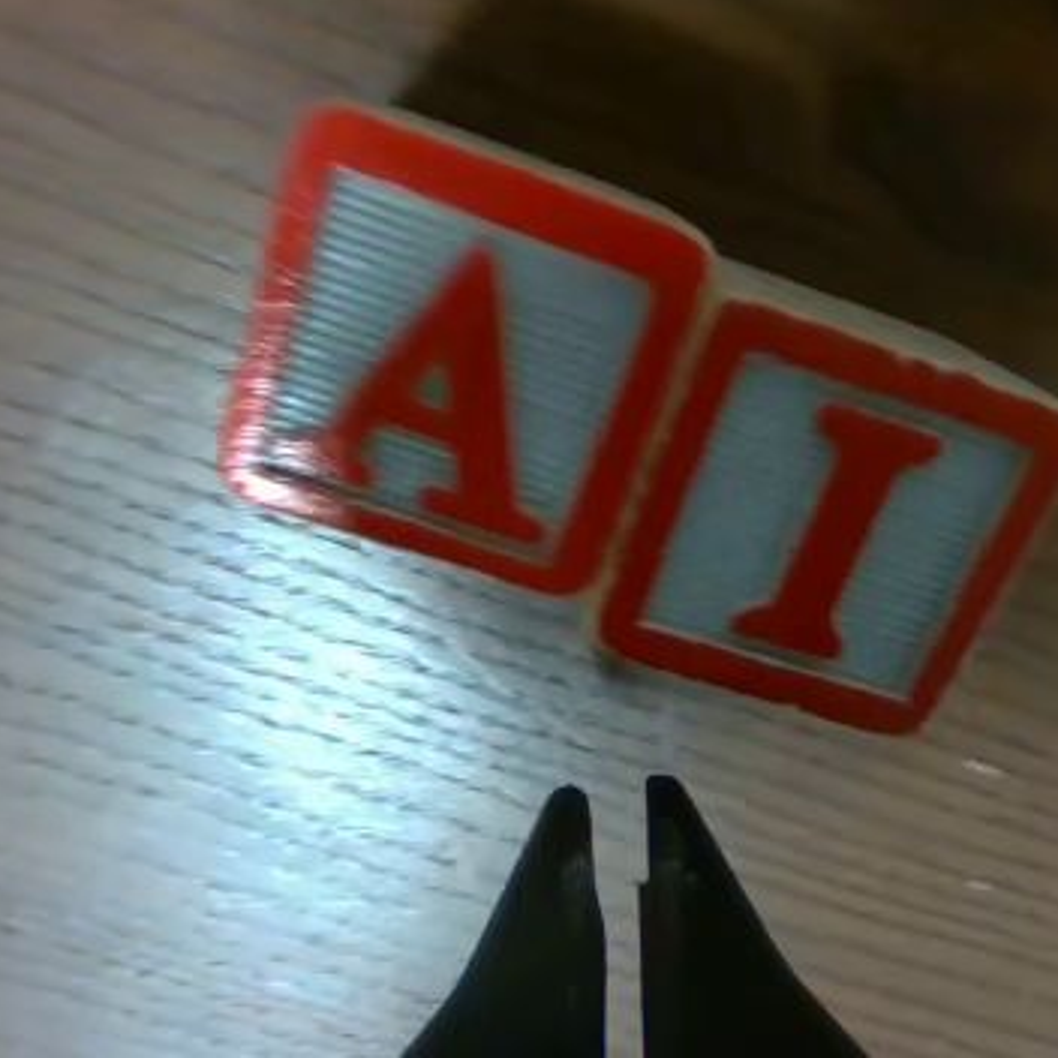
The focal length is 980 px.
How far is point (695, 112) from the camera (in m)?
0.091
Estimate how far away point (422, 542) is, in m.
0.073
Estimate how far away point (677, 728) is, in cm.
11.4
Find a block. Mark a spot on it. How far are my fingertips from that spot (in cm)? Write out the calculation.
Where the fingertips would meet: pixel (589, 870), depth ≈ 9.5 cm
Block: pixel (864, 458), depth ≈ 7.1 cm
Ahead = object depth - fingertip depth = 7.1 - 9.5 = -2.4 cm
Right of the fingertips ≈ 2.0 cm
Down from the fingertips ≈ -3.9 cm
Distance = sqrt(ahead^2 + right^2 + down^2) = sqrt((-2.4)^2 + 2.0^2 + (-3.9)^2) = 5.0 cm
